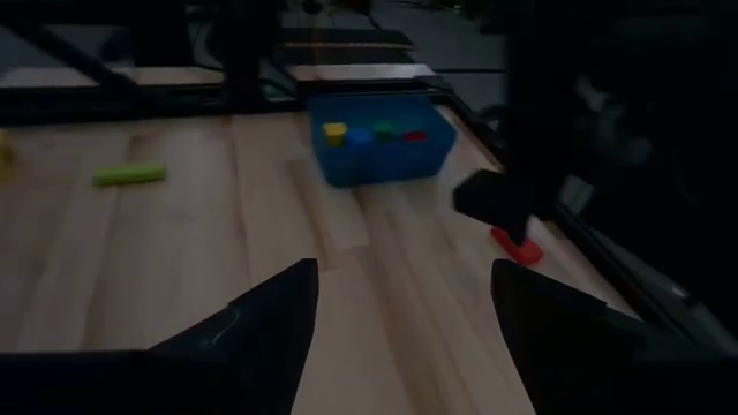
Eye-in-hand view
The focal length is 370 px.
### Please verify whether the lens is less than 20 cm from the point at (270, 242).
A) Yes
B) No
B) No

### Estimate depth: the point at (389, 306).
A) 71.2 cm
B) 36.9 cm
B) 36.9 cm

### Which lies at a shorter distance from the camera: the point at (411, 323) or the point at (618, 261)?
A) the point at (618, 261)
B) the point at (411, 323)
B) the point at (411, 323)

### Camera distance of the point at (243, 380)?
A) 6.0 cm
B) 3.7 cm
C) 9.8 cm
A) 6.0 cm

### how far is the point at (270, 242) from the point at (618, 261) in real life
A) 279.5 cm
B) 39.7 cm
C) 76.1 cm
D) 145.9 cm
B) 39.7 cm

